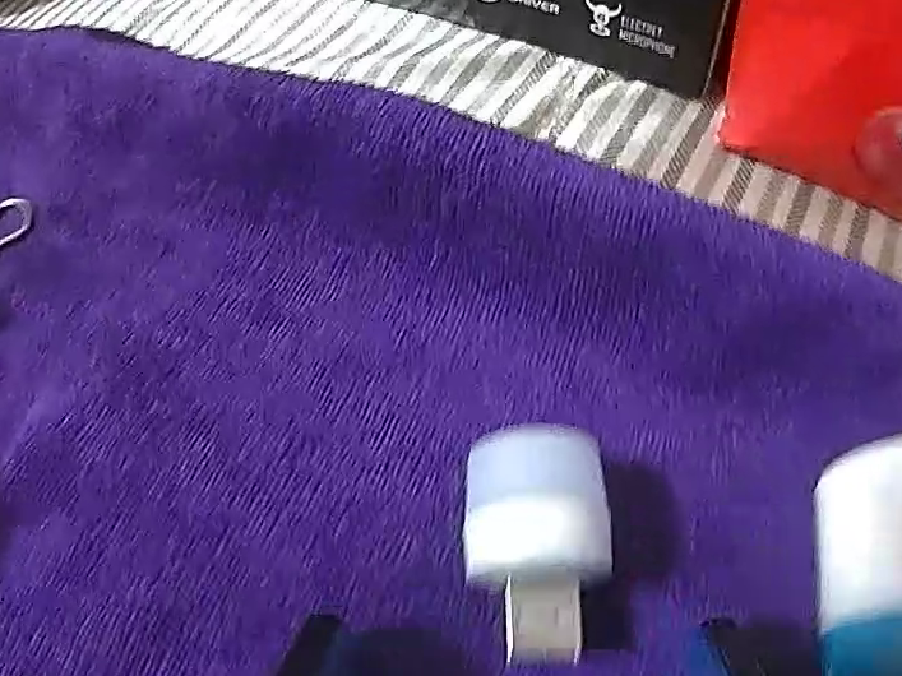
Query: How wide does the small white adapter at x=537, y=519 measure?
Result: 2.3 centimetres
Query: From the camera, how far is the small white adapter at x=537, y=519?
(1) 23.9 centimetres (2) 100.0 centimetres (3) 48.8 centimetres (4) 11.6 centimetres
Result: 4
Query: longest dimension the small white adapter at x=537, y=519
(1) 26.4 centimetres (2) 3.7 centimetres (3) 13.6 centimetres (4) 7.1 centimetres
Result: 2
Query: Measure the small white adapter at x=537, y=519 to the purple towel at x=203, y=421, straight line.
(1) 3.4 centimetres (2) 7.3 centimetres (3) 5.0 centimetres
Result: 2
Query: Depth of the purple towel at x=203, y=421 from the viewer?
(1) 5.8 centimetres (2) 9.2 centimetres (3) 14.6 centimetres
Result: 3
